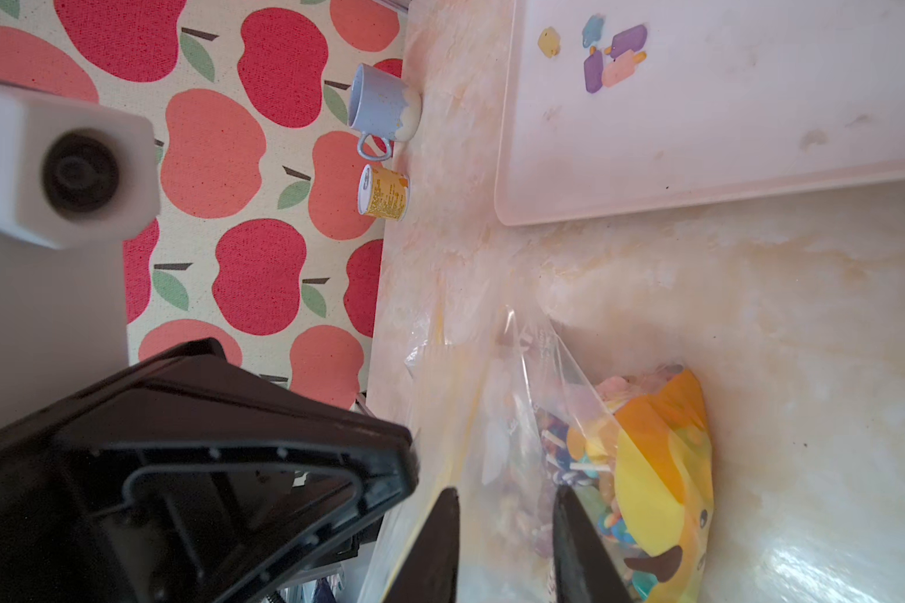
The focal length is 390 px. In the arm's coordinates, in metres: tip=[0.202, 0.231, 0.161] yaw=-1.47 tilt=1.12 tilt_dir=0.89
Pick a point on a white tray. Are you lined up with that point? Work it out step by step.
White tray: at (830, 68)
Going straight down, the gripper lands at: (780, 453)
Gap right in the picture ≈ 0.044 m
Gap up in the picture ≈ 0.157 m
Picture right, in the arm's axes = (cos(yaw), sin(yaw)) = (cos(-1.47), sin(-1.47)) = (0.101, -0.995)
Picture up, in the arm's axes = (-sin(yaw), cos(yaw)) = (0.995, 0.101)
Move = gap right · picture right + gap up · picture up = 0.044 · (0.101, -0.995) + 0.157 · (0.995, 0.101) = (0.161, -0.028) m
Target = tip + move = (0.202, 0.231) + (0.161, -0.028) = (0.363, 0.203) m
Length of the move = √(0.161² + (-0.028)²) = 0.163 m
Lined up (within 0.02 m)? 0.163 ≥ 0.02, so no
